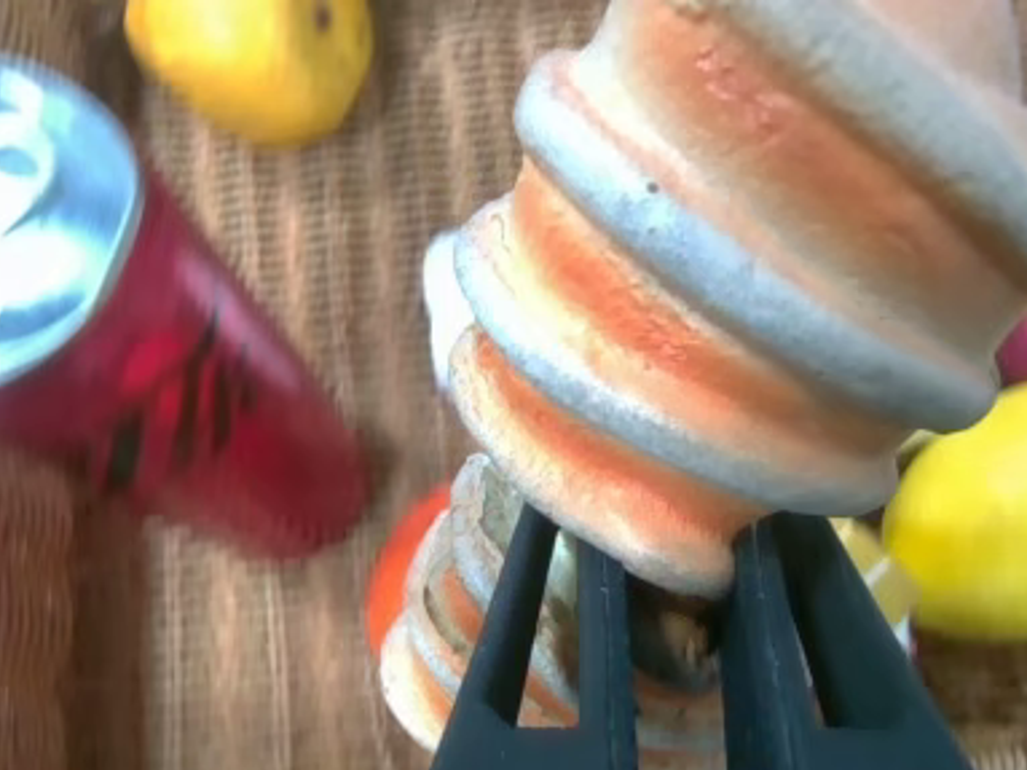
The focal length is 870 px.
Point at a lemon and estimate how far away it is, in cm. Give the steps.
Location: (258, 57)
Edge pixels: (154, 73), (366, 73)
Size in pixels = 366 - 154 = 212 px
Actual size: about 6.5 cm
Depth = focal length * actual size / size in pixels = 870 * 6.5 / 212 = 26.7 cm
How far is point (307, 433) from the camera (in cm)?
21.4
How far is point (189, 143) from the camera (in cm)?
31.2
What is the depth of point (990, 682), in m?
0.27
